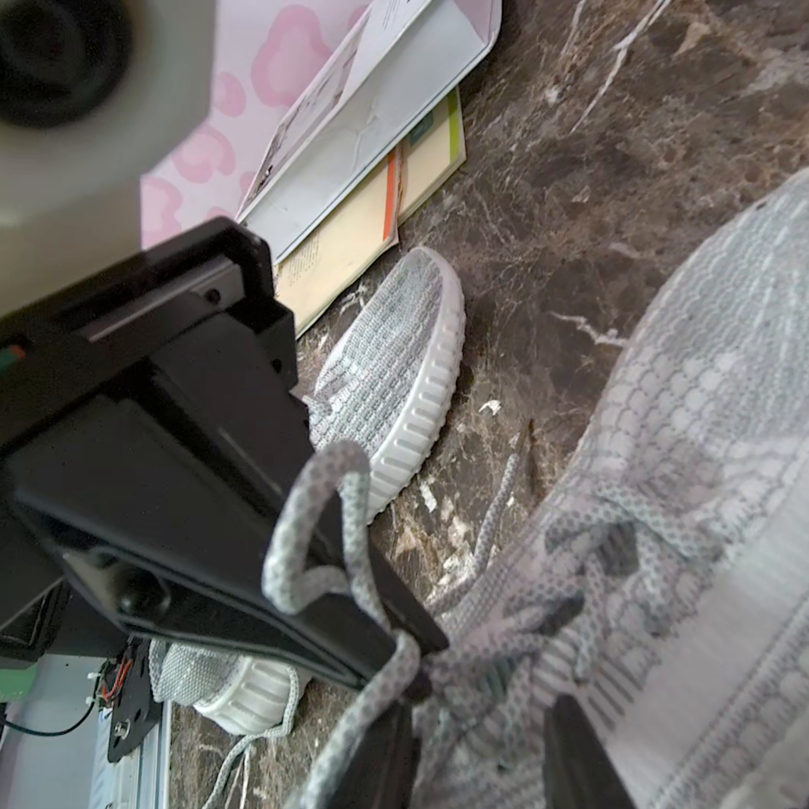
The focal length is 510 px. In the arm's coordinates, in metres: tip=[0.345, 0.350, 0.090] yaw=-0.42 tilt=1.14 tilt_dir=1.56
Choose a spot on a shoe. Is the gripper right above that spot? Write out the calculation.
Shoe: pixel (769, 453)
Going straight down, the gripper lands at: (509, 731)
Gap right in the picture ≈ 0.055 m
Gap up in the picture ≈ 0.052 m
Picture right, in the arm's axes = (cos(yaw), sin(yaw)) = (cos(-0.42), sin(-0.42)) = (0.913, -0.408)
Picture up, in the arm's axes = (-sin(yaw), cos(yaw)) = (0.408, 0.913)
Move = gap right × picture right + gap up × picture up = 0.055 × (0.913, -0.408) + 0.052 × (0.408, 0.913) = (0.071, 0.025) m
Target = tip + move = (0.345, 0.350) + (0.071, 0.025) = (0.416, 0.375) m
Distance to move = √(0.071² + 0.025²) = 0.075 m
Lined up (within 0.02 m)? 0.075 ≥ 0.02, so no
